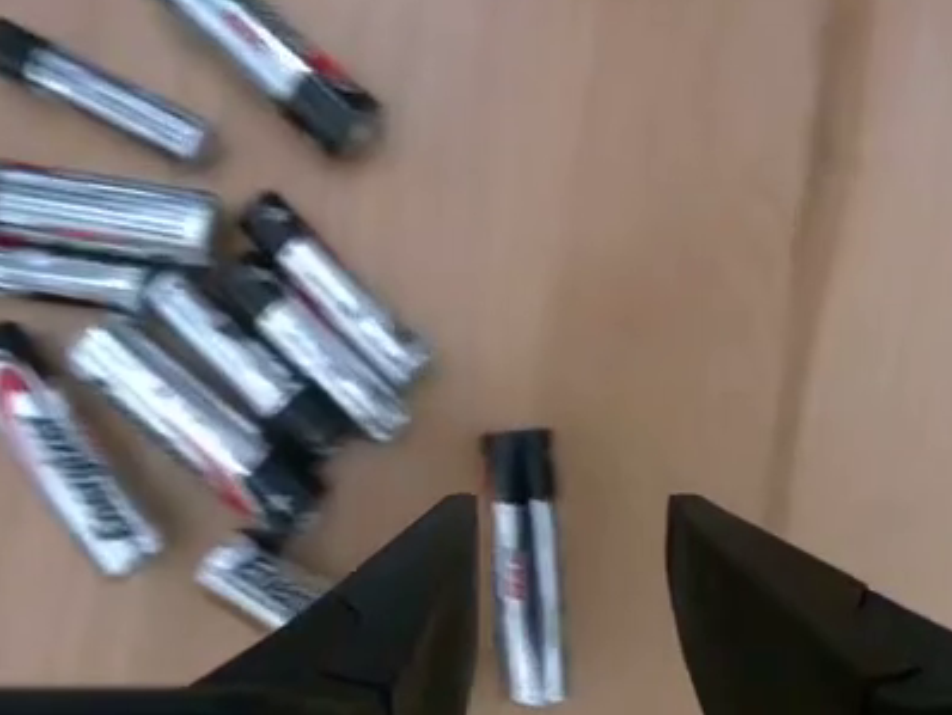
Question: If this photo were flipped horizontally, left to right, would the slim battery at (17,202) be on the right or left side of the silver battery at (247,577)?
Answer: Right

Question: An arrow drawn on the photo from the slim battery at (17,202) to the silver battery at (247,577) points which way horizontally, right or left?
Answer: Right

